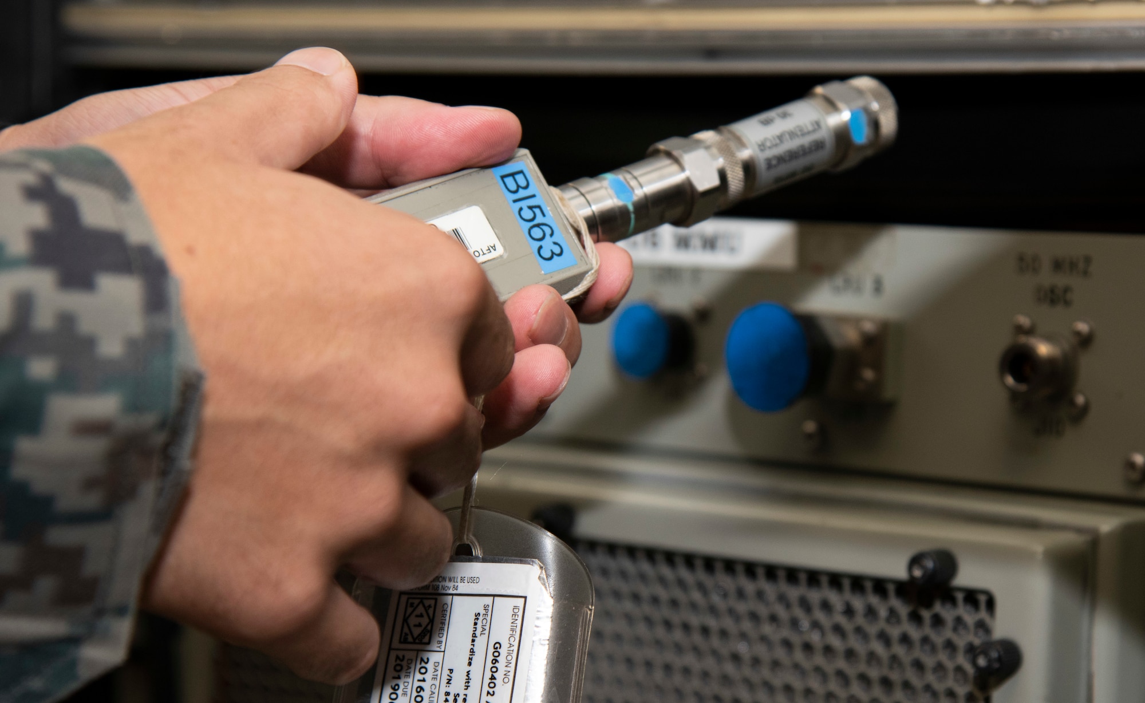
(1) What's the 3D distance the blue plastic cap @ 767,357 to the knurled connector nut @ 696,173? Reply in plain English.
Solution: Measured in 3D, the distance from the blue plastic cap @ 767,357 to the knurled connector nut @ 696,173 is 5.5 cm.
(2) Going by depth from the camera, is the gray instrument housing @ 498,217 the nearer one relative to the blue plastic cap @ 767,357?
Solution: Yes
(3) How far off is the knurled connector nut @ 696,173 from whoever took this picture? Reply in plain English.
Solution: The image puts the knurled connector nut @ 696,173 at a depth of 35.2 cm.
(4) Need depth of the silver metal connector @ 738,160 from the camera. Reply in plain English.
Solution: Along the camera's viewing axis, the silver metal connector @ 738,160 is 35.6 cm out.
(5) What is the distance between the gray instrument housing @ 498,217 and the surface at 638,389, measured point to point? Reply in plain English.
Solution: Taking depth into account, the gray instrument housing @ 498,217 and the surface at 638,389 are 11.3 cm apart.
(6) What's the depth of the surface at 1110,476 in this frame? Reply in plain English.
Solution: Looking through the camera, the surface at 1110,476 is about 36.2 cm away.
(7) Tell me the distance between the surface at 853,441 and the silver metal connector @ 738,160. Reply in plain English.
Solution: The estimated distance from the silver metal connector @ 738,160 to the surface at 853,441 is 8.8 cm.
(8) how far the surface at 1105,9 from the surface at 1110,476
Reply in plain English.
Solution: The distance from the surface at 1105,9 to the surface at 1110,476 is 11.2 cm.
